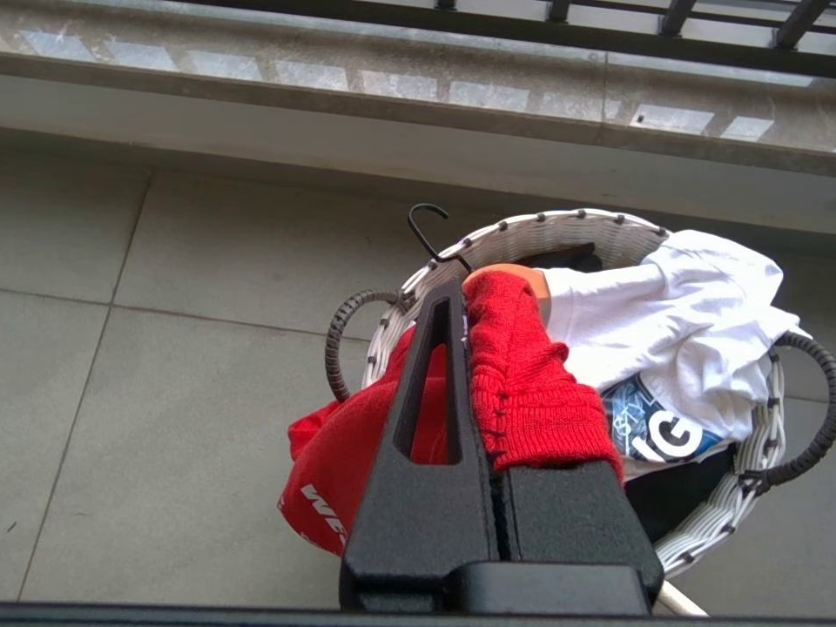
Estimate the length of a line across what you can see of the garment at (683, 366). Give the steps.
Physical size: about 19.0 cm
Edges: (652, 252), (708, 454)
Apparent size = sqrt((708 - 652)^2 + (454 - 252)^2) = 210 px
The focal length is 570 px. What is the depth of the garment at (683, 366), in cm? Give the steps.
Depth = focal length * physical size / apparent size = 570 * 19.0 / 210 = 51.6 cm
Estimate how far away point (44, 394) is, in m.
0.866
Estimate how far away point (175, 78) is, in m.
0.710
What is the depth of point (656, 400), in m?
0.523
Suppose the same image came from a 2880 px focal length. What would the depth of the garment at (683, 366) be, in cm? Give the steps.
Depth = focal length * physical size / apparent size = 2880 * 19.0 / 210 = 260.6 cm
